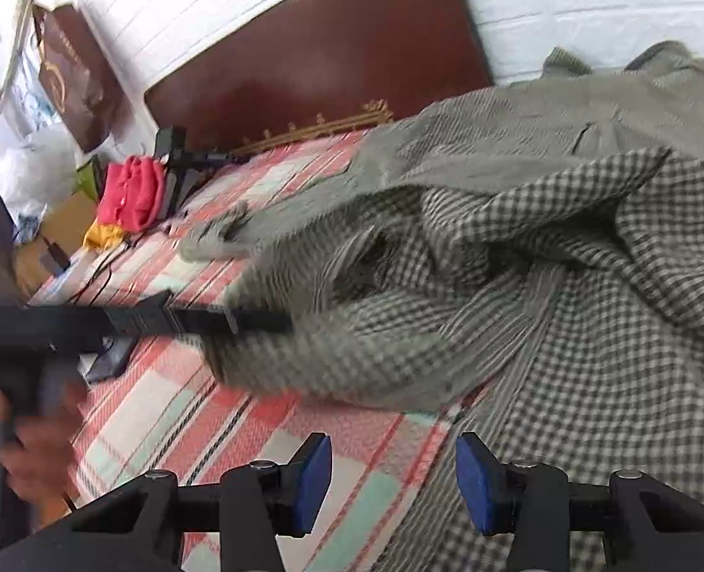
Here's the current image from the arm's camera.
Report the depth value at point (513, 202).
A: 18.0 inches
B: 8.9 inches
B: 8.9 inches
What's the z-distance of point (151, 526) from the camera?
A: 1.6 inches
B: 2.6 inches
B: 2.6 inches
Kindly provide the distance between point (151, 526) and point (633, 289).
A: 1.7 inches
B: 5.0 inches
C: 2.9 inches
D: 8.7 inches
D: 8.7 inches
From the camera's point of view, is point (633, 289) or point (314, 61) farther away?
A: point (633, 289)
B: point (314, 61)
B: point (314, 61)
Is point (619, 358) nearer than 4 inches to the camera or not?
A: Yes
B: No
B: No
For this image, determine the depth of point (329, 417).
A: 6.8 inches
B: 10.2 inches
B: 10.2 inches
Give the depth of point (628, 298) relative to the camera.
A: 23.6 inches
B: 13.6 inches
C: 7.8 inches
C: 7.8 inches
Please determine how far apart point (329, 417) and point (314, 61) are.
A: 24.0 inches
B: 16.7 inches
A: 24.0 inches
